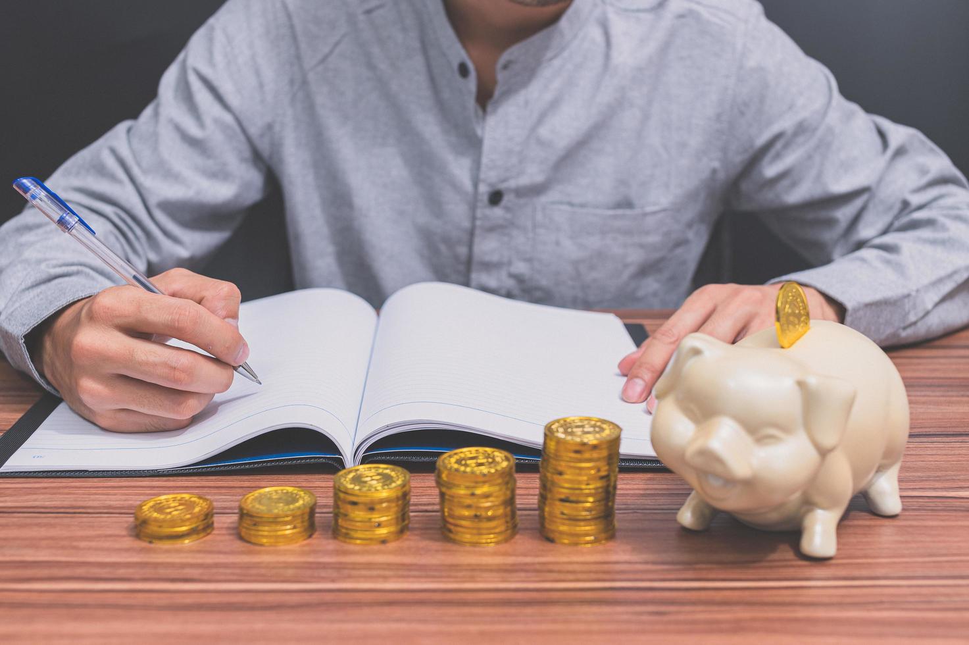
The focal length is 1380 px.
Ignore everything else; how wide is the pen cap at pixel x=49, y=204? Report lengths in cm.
1.1 centimetres
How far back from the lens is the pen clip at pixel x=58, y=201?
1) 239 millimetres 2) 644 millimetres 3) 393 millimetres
2)
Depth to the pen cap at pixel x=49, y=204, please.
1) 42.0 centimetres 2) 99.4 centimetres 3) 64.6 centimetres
3)
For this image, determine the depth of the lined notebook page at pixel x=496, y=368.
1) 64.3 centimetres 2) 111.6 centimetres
1)
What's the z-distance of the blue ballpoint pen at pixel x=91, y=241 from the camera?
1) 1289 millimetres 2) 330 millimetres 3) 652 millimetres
3)
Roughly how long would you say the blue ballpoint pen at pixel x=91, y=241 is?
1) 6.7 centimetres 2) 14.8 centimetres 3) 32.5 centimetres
2)
